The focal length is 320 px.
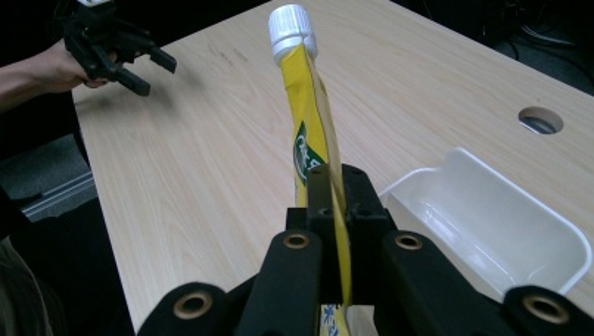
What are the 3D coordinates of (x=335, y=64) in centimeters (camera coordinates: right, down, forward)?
(6.3, -16.9, 51.9)

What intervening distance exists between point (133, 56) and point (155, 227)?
282 mm

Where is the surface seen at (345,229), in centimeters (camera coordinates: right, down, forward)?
(1.2, 1.5, 7.9)

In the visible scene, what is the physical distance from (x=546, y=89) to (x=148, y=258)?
1.807 feet

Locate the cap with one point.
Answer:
(291, 24)

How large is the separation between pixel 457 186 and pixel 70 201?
142.2 centimetres

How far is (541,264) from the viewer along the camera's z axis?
0.248m

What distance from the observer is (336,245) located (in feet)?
0.252

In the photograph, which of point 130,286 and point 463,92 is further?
point 463,92

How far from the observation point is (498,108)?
1.371ft

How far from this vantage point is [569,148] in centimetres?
36.7

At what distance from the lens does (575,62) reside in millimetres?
1429

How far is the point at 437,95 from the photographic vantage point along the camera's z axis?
1.468 feet

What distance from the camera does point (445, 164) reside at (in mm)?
295

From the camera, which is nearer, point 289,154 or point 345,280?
point 345,280

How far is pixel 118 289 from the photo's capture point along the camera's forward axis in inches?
17.58

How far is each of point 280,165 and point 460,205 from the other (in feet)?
0.685
